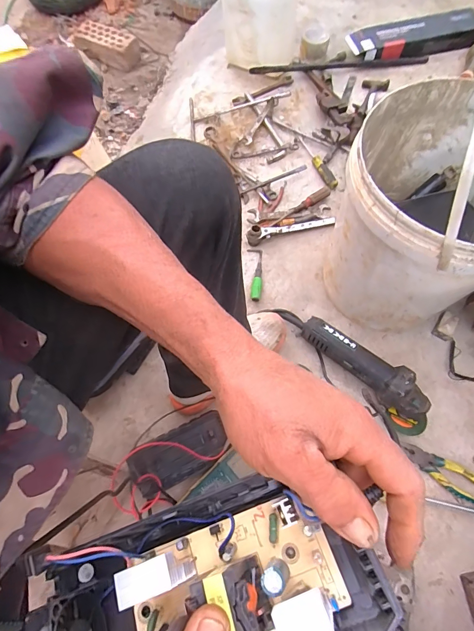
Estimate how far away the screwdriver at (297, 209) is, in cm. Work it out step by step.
Edges: (271, 226), (330, 189)
True size across the line of sight ≈ 17.2 cm
Apparent size = √((330 − 271)² + (226 − 189)²) = 70 px
Focal length ≈ 350 px
Distance = focal length × true size ÷ apparent size = 350 × 17.2 ÷ 70 = 86.0 cm
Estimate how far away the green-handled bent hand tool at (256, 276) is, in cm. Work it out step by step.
Edges: (254, 249), (257, 302)
True size across the line of sight ≈ 12.3 cm
Apparent size = √((257 − 254)² + (302 − 249)²) = 53 px
Distance = focal length × true size ÷ apparent size = 350 × 12.3 ÷ 53 = 81.2 cm
